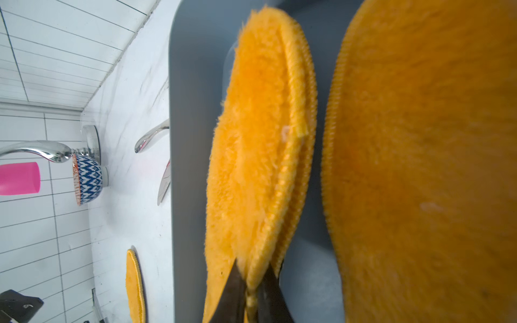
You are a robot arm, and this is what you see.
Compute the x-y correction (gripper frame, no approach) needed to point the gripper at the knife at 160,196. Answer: 0.124 m to the left / 0.061 m down
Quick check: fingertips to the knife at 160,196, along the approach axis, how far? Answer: about 0.135 m
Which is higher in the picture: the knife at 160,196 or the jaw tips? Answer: the knife at 160,196
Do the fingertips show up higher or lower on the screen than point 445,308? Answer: higher
